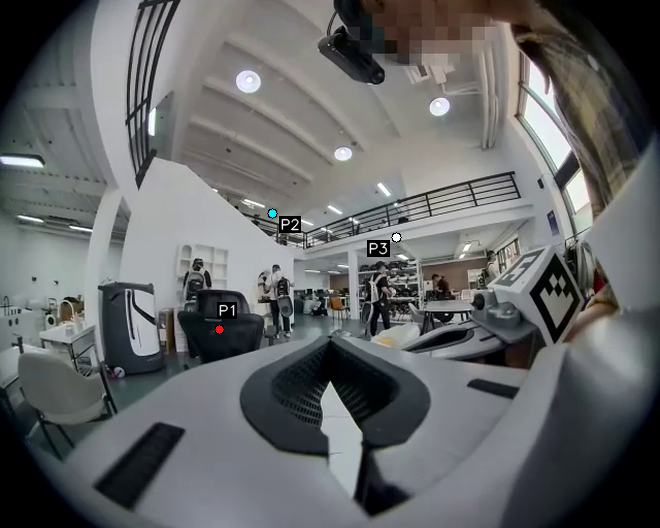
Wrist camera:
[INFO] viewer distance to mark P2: 7.32 m.
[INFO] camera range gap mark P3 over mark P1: 3.27 m.
